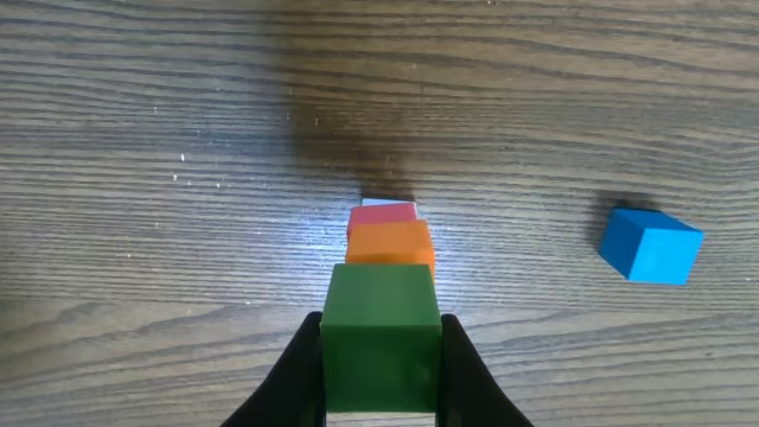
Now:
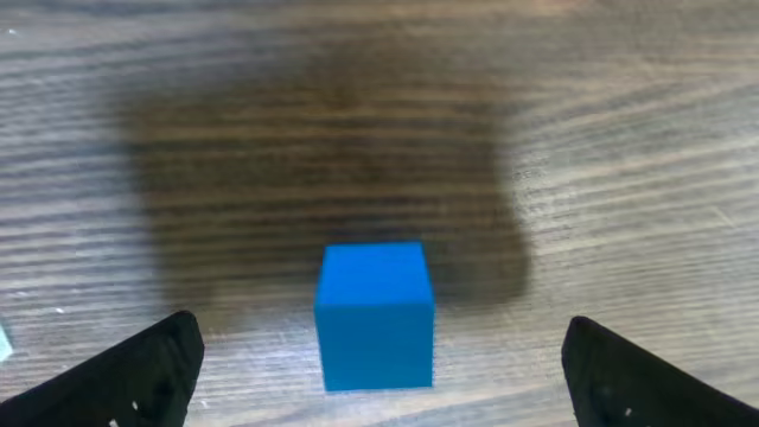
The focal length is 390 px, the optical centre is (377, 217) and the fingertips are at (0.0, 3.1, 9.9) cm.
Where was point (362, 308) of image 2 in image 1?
[669, 234]
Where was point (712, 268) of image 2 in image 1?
out of view
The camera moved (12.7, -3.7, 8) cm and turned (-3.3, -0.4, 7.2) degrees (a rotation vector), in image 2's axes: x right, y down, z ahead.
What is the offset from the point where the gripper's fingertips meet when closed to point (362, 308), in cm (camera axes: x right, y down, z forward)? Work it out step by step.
Same point in image 1: (669, 234)
Lens distortion: small
Corrected for the turn = (669, 234) rotated by (3.3, 0.4, -7.2) degrees = (672, 174)
Shift in x = 672 - 362 = 310 px
Pixels from centre = 672 - 377 = 295 px
Depth = (focal length × move right - pixels from centre × move ahead) / shift = (390 × 12.7 - 295 × 8) / 310 = (4953 - 2360) / 310 = 2593 / 310 = 8.4 cm
Right of the camera = (x - centre x) × depth / focal length = (362 - 377) × 8.4 / 390 = -0.3 cm
Down from the camera = (y - centre y) × depth / focal length = (308 - 217) × 8.4 / 390 = 2.0 cm
Offset = (right, down, depth) - fingertips = (-0.3, 2.0, 8.4) - (0.0, 3.1, 9.9) = (-0.3, -1.1, -1.5) cm
If I closed now, would that point be between the fingertips? maybe
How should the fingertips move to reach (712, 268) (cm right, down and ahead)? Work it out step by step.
Same point in image 1: out of view, so can't triangulate
Estimated depth ≈ 11.2 cm
Right of the camera = (x - centre x) × depth / focal length = (712 - 377) × 11.2 / 390 = 9.6 cm
Down from the camera = (y - centre y) × depth / focal length = (268 - 217) × 11.2 / 390 = 1.5 cm
Offset = (right, down, depth) - fingertips = (9.6, 1.5, 11.2) - (0.0, 3.1, 9.9) = (9.6, -1.6, 1.3) cm
If I closed now, would that point be between the fingertips? no
